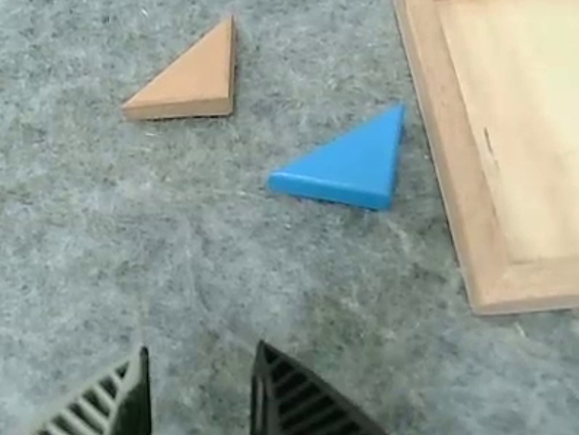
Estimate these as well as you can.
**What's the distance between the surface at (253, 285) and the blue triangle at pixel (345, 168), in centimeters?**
Estimated: 4.3 centimeters.

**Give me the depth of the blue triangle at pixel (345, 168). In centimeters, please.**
Close to 19.1 centimeters.

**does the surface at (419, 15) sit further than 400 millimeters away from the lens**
No.

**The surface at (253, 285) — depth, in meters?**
Its depth is about 0.182 meters.

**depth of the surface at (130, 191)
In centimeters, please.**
It's roughly 19.7 centimeters from the lens.

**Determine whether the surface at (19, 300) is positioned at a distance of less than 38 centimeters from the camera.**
Yes.

